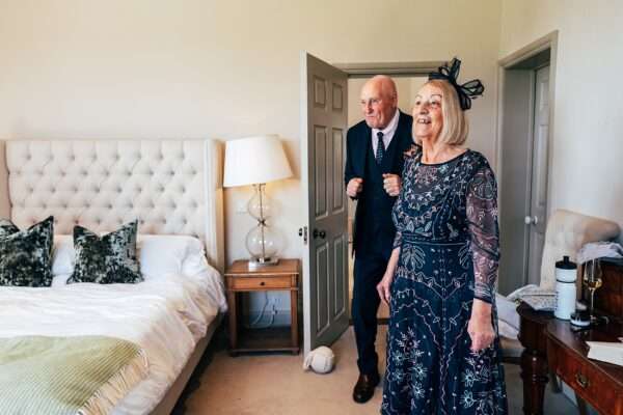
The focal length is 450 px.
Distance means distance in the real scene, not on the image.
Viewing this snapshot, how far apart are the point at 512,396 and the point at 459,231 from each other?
1491 millimetres

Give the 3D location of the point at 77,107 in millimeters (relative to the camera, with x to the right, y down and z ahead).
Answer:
(-1790, -766, 3418)

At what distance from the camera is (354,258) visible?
2627 mm

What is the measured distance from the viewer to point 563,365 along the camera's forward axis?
5.17 ft

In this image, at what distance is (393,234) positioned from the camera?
8.04 ft

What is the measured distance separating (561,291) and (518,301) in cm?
49

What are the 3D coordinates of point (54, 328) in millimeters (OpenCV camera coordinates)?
(-1167, 549, 2031)

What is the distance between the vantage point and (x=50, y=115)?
3426mm

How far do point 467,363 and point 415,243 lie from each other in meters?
0.45

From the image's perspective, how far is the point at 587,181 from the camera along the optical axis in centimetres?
232

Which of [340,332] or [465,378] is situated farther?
[340,332]

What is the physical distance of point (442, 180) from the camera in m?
1.59

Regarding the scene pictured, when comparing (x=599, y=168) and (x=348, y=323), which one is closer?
(x=599, y=168)

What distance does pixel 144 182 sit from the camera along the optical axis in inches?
130

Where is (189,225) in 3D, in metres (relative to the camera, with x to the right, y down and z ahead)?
(-0.91, 0.13, 3.32)

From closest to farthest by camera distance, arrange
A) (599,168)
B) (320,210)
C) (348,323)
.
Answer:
(599,168) → (320,210) → (348,323)

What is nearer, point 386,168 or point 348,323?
point 386,168

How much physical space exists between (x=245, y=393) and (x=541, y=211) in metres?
2.34

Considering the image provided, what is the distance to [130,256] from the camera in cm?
287

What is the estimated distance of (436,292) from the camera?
63.6 inches

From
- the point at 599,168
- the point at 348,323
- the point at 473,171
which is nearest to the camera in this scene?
the point at 473,171

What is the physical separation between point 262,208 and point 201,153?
1.95 feet

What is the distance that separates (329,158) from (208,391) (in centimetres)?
170
